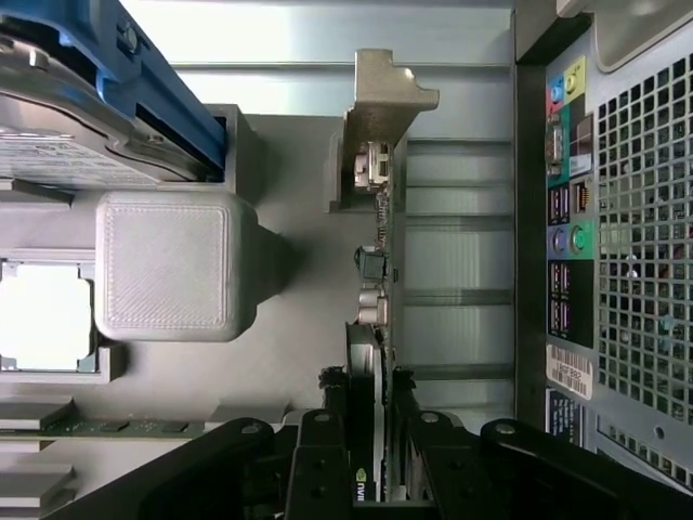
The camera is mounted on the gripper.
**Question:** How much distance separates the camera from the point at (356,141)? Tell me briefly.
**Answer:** Maybe 140 millimeters.

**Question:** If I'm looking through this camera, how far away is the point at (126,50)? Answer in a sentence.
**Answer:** The depth is 93 millimeters.

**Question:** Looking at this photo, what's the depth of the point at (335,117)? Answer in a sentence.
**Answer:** I'd say 220 millimeters.

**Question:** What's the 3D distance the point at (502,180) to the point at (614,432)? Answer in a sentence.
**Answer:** My estimate is 127 millimeters.

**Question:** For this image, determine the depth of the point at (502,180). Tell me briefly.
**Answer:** Estimated at 222 millimeters.

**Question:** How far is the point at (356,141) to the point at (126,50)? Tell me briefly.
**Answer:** Estimated: 71 millimeters.

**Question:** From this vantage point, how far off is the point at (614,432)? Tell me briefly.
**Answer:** Roughly 179 millimeters.

